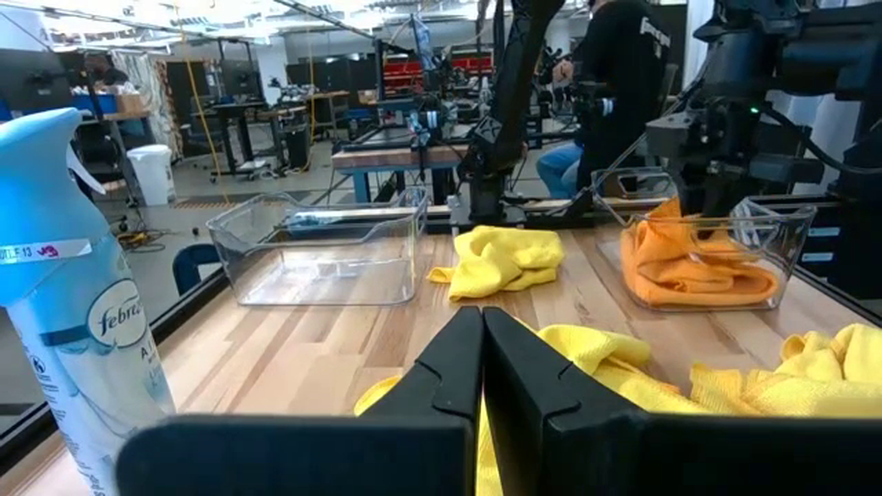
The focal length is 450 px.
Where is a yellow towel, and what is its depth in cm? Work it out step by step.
Position in the image: (510, 256)
Endpoints: (431, 270), (562, 246)
Span in pixels = sqrt((562 - 431)**2 + (270 - 246)**2) = 133 px
True span ~ 17.3 cm
Depth = focal length * true span / span in pixels = 450 * 17.3 / 133 = 58.5 cm
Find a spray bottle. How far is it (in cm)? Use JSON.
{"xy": [69, 291], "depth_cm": 23.7}
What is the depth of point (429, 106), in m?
1.828
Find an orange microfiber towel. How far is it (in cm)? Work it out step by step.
Position in the image: (684, 269)
Endpoints: (628, 228), (742, 305)
Span in pixels = sqrt((742 - 628)**2 + (305 - 228)**2) = 138 px
True span ~ 14.1 cm
Depth = focal length * true span / span in pixels = 450 * 14.1 / 138 = 46.0 cm
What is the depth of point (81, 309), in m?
0.243
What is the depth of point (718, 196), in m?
0.449
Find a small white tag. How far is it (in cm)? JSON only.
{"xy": [53, 250], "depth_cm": 23.0}
